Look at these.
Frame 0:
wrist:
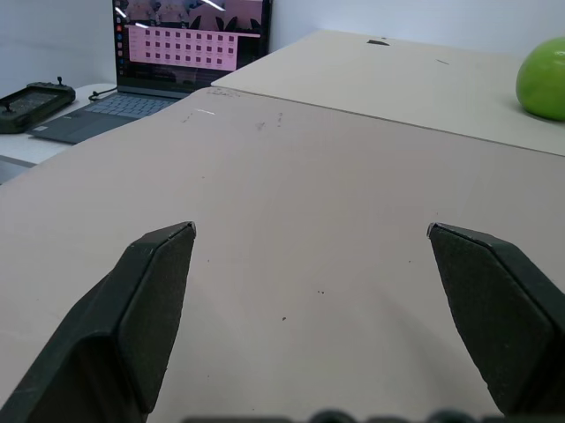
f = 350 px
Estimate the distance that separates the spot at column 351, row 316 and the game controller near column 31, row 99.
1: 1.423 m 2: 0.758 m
2
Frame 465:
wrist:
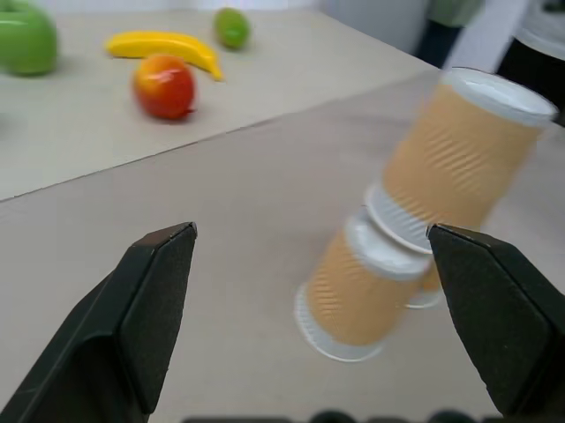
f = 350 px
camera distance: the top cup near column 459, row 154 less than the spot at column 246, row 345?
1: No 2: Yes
2
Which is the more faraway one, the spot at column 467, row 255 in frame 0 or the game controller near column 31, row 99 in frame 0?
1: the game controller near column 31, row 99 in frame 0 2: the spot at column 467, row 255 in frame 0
1
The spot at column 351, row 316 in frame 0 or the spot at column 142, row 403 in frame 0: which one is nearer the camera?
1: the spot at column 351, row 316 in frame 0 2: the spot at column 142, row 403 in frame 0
2
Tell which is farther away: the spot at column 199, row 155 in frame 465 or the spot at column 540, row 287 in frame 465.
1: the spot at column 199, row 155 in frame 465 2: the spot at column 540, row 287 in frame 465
1
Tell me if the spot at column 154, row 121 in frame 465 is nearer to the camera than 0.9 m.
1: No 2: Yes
2
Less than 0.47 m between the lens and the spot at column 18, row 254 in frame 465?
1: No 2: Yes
2
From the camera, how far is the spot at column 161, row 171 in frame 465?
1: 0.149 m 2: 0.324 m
2
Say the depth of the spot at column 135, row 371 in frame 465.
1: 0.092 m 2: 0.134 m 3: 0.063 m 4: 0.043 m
3
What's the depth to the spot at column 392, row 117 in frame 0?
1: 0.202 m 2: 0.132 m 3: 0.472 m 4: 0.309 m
4
